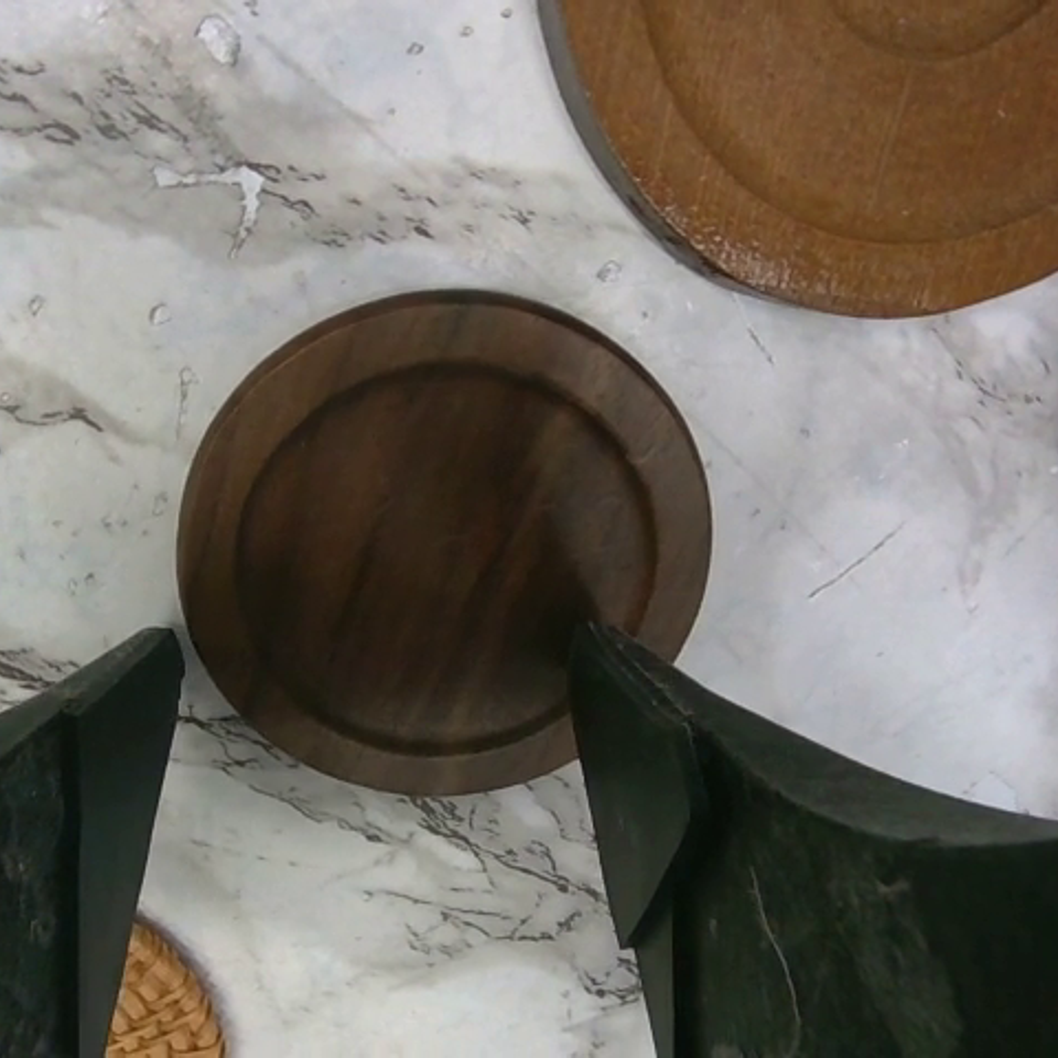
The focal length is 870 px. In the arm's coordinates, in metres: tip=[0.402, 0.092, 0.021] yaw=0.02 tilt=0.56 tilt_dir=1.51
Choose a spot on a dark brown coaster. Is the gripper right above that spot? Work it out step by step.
Dark brown coaster: pixel (444, 538)
Where the gripper would land: (372, 639)
Offset right in the picture: about 0.012 m
Offset up in the picture: about 0.019 m
Picture right, in the arm's axes = (cos(yaw), sin(yaw)) = (cos(0.02), sin(0.02)) = (1.000, 0.020)
Picture up, in the arm's axes = (-sin(yaw), cos(yaw)) = (-0.020, 1.000)
Move = offset right * picture right + offset up * picture up = 0.012 * (1.000, 0.020) + 0.019 * (-0.020, 1.000) = (0.012, 0.019) m
Goal = tip + move = (0.402, 0.092) + (0.012, 0.019) = (0.414, 0.111) m
Distance to move = sqrt(0.012^2 + 0.019^2) = 0.022 m
Lined up (within 0.02 m)? 0.022 >= 0.02, so no
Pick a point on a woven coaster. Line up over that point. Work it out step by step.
Woven coaster: pixel (155, 1003)
Where the gripper would land: (372, 639)
Offset right in the picture: about -0.045 m
Offset up in the picture: about -0.080 m
Picture right, in the arm's axes = (cos(yaw), sin(yaw)) = (cos(0.02), sin(0.02)) = (1.000, 0.020)
Picture up, in the arm's axes = (-sin(yaw), cos(yaw)) = (-0.020, 1.000)
Move = offset right * picture right + offset up * picture up = -0.045 * (1.000, 0.020) + (-0.080) * (-0.020, 1.000) = (-0.043, -0.081) m
Goal = tip + move = (0.402, 0.092) + (-0.043, -0.081) = (0.359, 0.011) m
Distance to move = sqrt((-0.043)^2 + (-0.081)^2) = 0.092 m
Already lined up (within 0.02 m)? 0.092 >= 0.02, so no
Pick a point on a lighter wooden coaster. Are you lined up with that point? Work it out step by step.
Lighter wooden coaster: pixel (849, 133)
Where the gripper would land: (372, 639)
Offset right in the picture: about 0.069 m
Offset up in the picture: about 0.081 m
Picture right, in the arm's axes = (cos(yaw), sin(yaw)) = (cos(0.02), sin(0.02)) = (1.000, 0.020)
Picture up, in the arm's axes = (-sin(yaw), cos(yaw)) = (-0.020, 1.000)
Move = offset right * picture right + offset up * picture up = 0.069 * (1.000, 0.020) + 0.081 * (-0.020, 1.000) = (0.067, 0.082) m
Goal = tip + move = (0.402, 0.092) + (0.067, 0.082) = (0.469, 0.174) m
Distance to move = sqrt(0.067^2 + 0.082^2) = 0.106 m
Lined up (within 0.02 m)? 0.106 >= 0.02, so no
